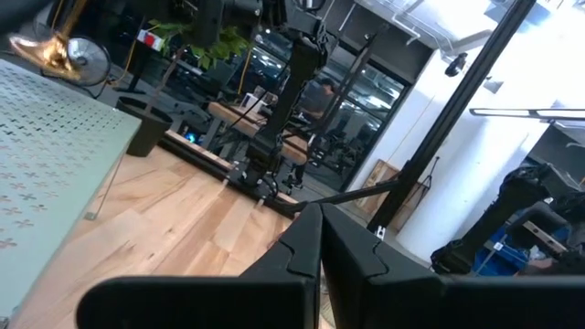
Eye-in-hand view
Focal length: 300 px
> In the actual world, the spot at column 390, row 218 is how far from the spot at column 277, row 217, in centimeters? Use a full sentence.
The distance of the spot at column 390, row 218 from the spot at column 277, row 217 is about 31.6 centimeters.
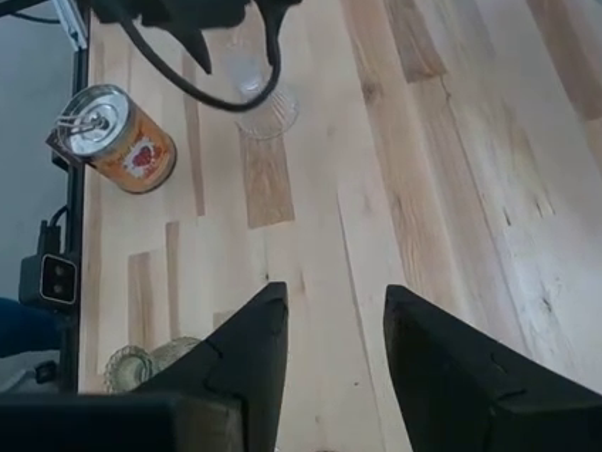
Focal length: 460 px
> In the actual world, the spot at column 198, row 70 is how far from the spot at column 582, row 94, in centimeters? Use a full sentence.
The distance of the spot at column 198, row 70 from the spot at column 582, row 94 is about 39.2 centimeters.
